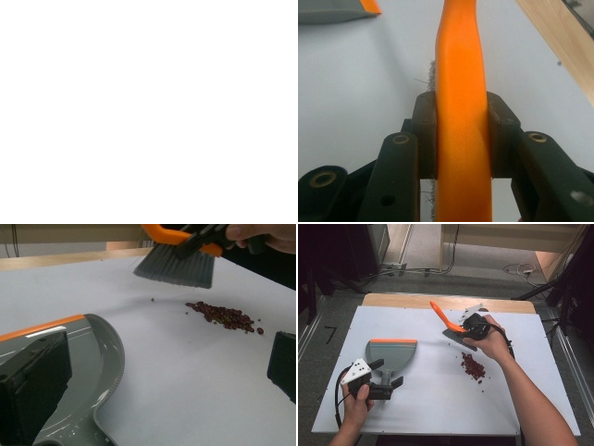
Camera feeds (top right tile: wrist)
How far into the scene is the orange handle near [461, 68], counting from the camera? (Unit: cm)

Close to 7.5 cm.

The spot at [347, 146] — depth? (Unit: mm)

167 mm, roughly.

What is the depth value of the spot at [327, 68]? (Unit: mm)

The spot at [327, 68] sits about 185 mm away.

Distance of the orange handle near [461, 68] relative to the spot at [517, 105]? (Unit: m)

They're about 0.155 m apart.

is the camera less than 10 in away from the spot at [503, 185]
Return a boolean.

true

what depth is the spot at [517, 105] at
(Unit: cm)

Close to 21.3 cm.

